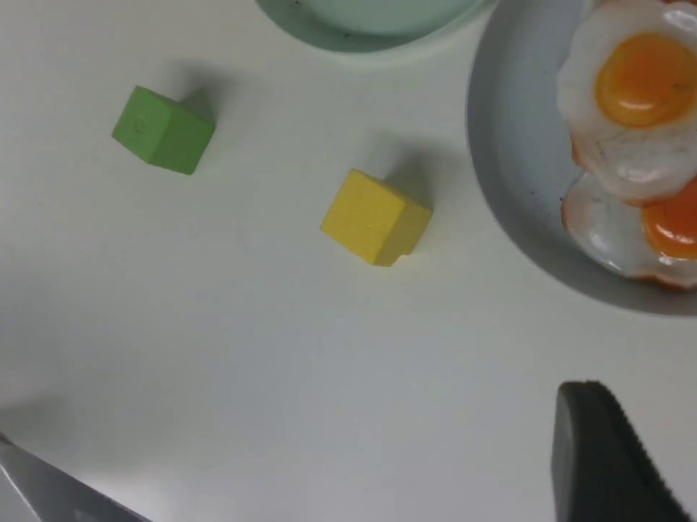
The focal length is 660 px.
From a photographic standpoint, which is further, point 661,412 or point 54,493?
point 54,493

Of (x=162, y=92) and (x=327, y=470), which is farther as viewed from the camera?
(x=162, y=92)

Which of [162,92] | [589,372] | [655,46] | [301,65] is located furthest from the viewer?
[162,92]

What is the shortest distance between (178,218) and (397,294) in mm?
155

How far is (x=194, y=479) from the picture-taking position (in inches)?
15.55

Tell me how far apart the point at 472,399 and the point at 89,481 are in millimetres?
266

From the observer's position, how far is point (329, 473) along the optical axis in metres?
0.352

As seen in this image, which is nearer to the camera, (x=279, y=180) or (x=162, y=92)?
(x=279, y=180)

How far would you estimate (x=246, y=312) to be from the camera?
385mm

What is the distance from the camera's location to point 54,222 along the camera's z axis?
468 mm

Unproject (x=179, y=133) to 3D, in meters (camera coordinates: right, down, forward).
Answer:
(-0.095, -0.073, 0.385)

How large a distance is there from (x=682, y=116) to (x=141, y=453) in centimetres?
35.3

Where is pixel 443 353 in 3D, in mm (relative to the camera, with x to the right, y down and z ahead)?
(47, 46, 326)

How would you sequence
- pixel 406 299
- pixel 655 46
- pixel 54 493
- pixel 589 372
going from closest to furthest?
1. pixel 655 46
2. pixel 589 372
3. pixel 406 299
4. pixel 54 493

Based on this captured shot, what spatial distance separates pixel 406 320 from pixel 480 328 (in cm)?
3.9

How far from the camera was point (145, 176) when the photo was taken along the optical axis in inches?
16.94

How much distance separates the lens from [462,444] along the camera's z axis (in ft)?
1.043

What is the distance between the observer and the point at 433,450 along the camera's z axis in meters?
0.325

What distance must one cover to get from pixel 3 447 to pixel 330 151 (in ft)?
1.031

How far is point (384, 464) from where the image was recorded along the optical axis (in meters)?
0.337

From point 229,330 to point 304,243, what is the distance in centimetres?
7.0

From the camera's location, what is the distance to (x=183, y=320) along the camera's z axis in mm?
407

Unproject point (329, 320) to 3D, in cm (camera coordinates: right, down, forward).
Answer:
(-1.0, 3.2, 35.8)
